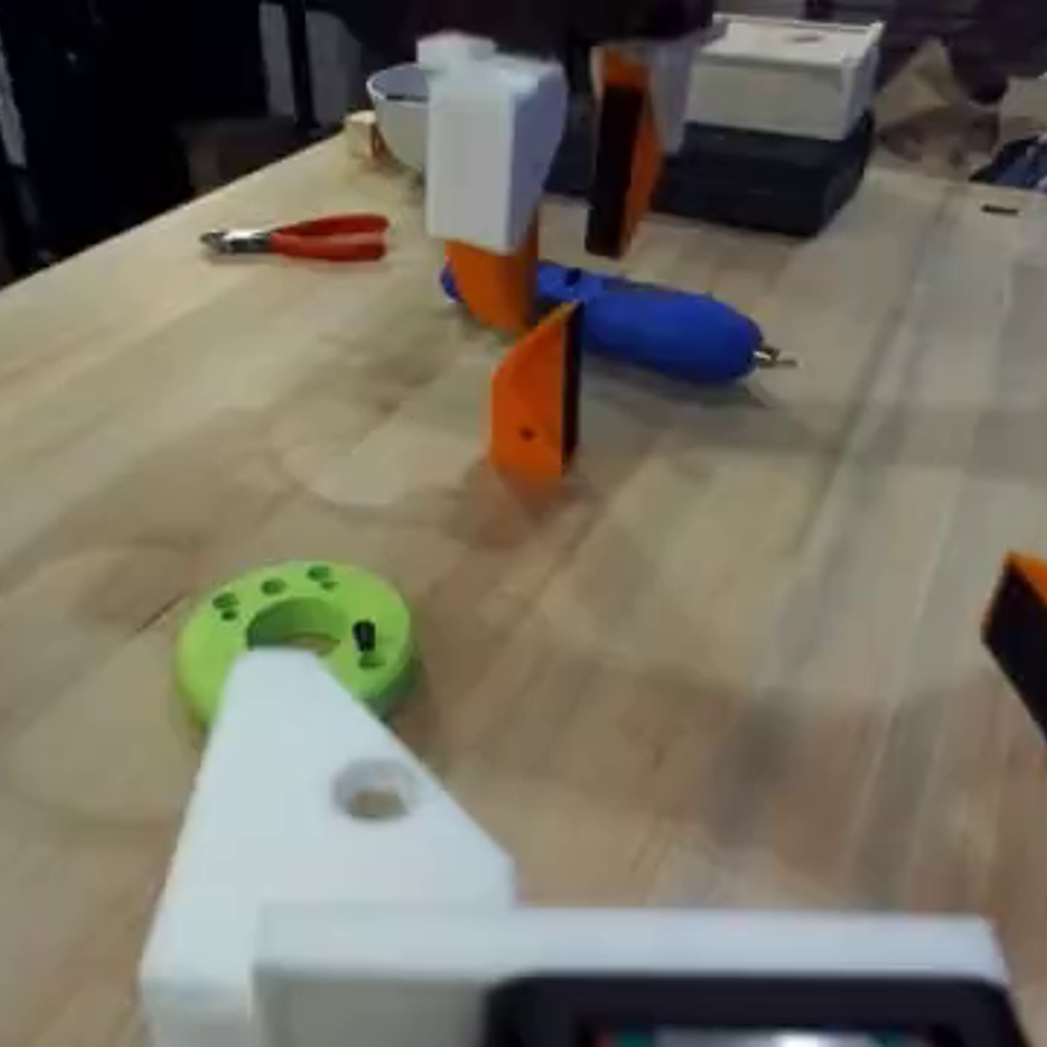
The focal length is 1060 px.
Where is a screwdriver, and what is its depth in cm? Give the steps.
Pixel: (673, 333)
Opposite edges: (653, 369), (669, 289)
Apparent size = sqrt((669 - 653)^2 + (369 - 289)^2) = 82 px
Actual size: about 4.5 cm
Depth = focal length * actual size / apparent size = 1060 * 4.5 / 82 = 58.2 cm
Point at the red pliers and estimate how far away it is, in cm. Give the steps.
Pixel: (344, 237)
Opposite edges: (205, 238), (382, 238)
Apparent size = 382 - 205 = 177 px
Actual size: about 12.8 cm
Depth = focal length * actual size / apparent size = 1060 * 12.8 / 177 = 76.7 cm
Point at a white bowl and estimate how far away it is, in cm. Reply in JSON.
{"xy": [394, 88], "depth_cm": 88.0}
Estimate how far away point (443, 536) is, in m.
0.483
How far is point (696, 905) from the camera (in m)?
0.330
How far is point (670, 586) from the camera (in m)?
0.454
